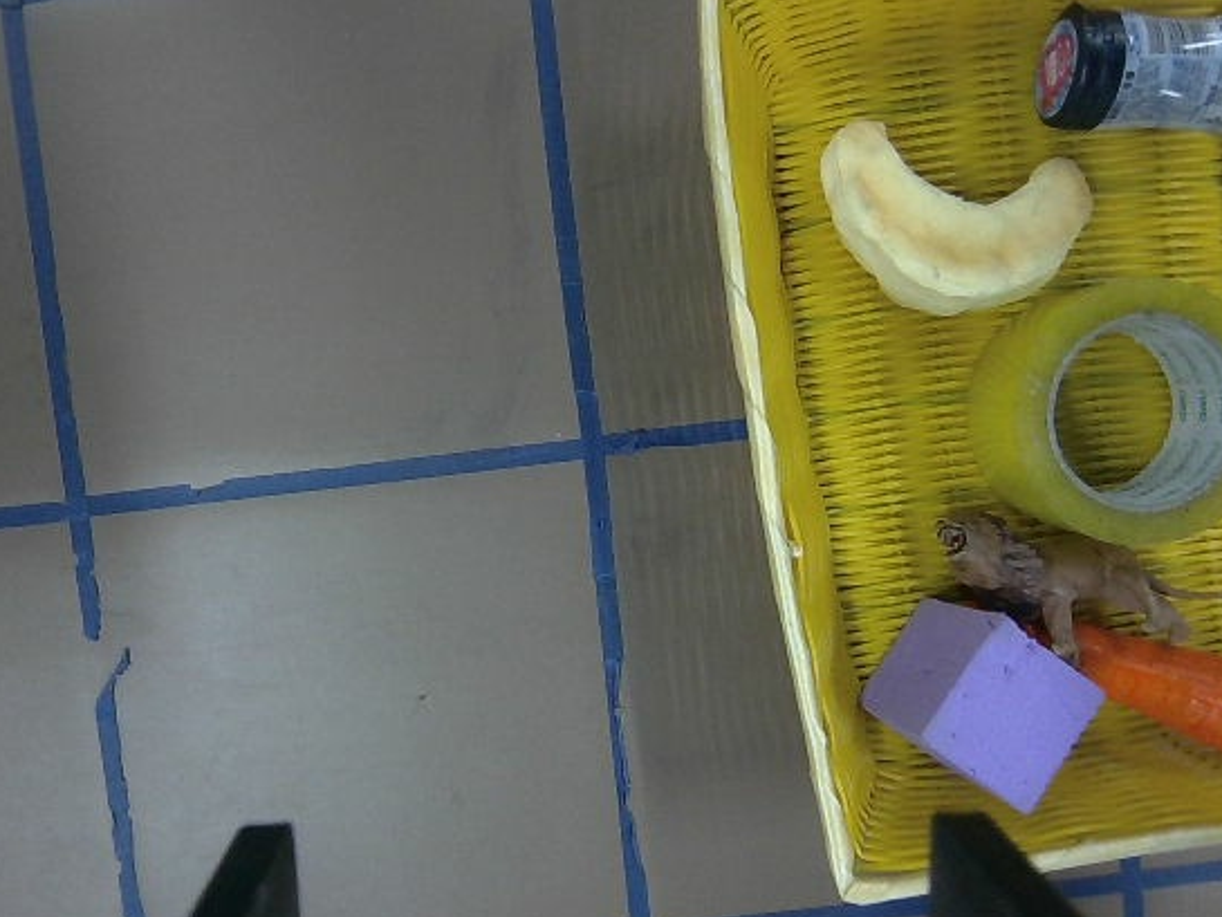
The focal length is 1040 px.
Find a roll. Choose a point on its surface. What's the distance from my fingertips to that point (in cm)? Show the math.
Where the fingertips would meet: at (606, 842), depth ≈ 16.0 cm
Roll: at (1185, 492), depth ≈ 44.0 cm
Ahead = object depth - fingertip depth = 44.0 - 16.0 = 28.0 cm
Right of the fingertips ≈ 26.6 cm
Down from the fingertips ≈ -4.7 cm
Distance = √(ahead² + right² + down²) = √(28.0² + 26.6² + (-4.7)²) = 38.9 cm
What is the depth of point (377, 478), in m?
0.485
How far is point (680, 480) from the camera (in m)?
0.484
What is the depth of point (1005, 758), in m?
0.415
